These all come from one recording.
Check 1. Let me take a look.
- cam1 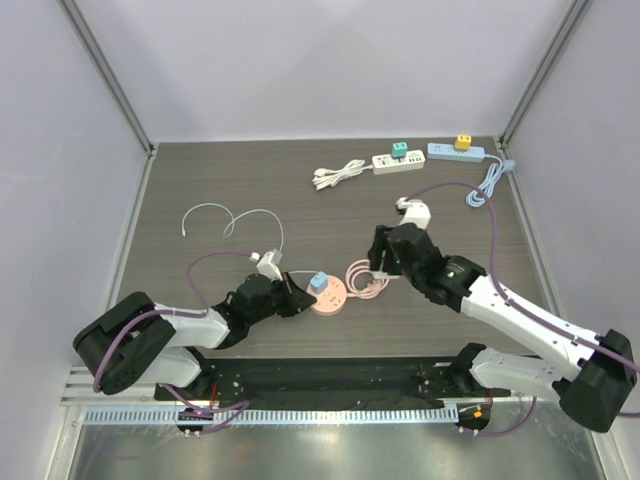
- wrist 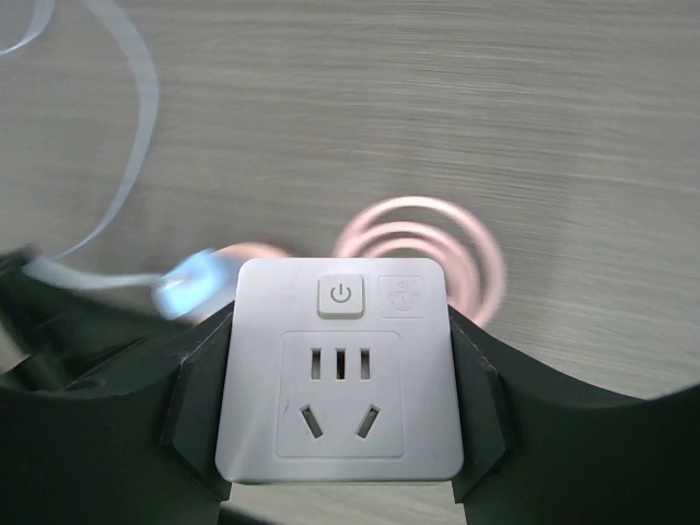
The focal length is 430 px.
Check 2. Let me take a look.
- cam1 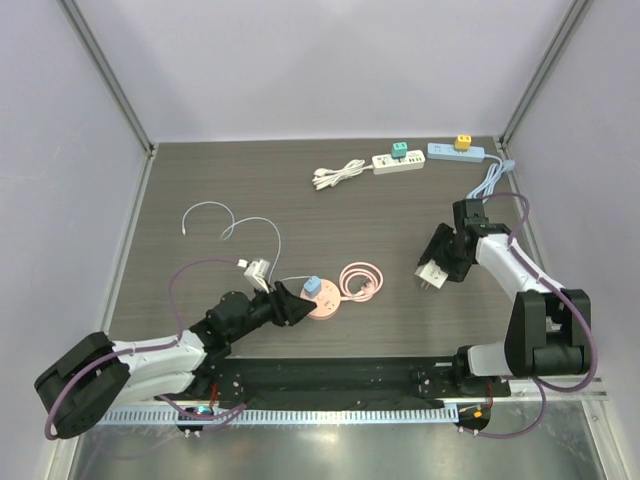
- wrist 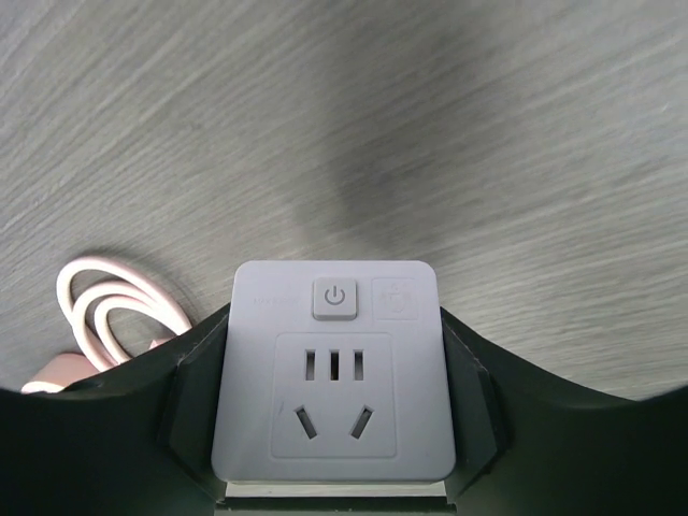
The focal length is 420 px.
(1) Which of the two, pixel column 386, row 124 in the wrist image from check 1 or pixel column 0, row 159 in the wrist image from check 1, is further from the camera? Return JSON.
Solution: {"result": "pixel column 0, row 159 in the wrist image from check 1"}
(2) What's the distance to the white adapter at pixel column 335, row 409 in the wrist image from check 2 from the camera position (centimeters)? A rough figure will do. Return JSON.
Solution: {"result_cm": 11}
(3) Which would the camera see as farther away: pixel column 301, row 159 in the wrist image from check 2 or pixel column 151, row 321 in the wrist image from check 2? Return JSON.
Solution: {"result": "pixel column 151, row 321 in the wrist image from check 2"}
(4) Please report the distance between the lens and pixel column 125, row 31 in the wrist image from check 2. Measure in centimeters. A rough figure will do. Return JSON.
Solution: {"result_cm": 17}
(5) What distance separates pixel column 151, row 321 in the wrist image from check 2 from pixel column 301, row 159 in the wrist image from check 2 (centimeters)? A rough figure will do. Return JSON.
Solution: {"result_cm": 16}
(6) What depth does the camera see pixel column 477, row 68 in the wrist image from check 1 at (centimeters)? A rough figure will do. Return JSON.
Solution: {"result_cm": 30}
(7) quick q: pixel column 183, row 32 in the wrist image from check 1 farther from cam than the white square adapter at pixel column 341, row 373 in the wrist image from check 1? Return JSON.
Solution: {"result": true}
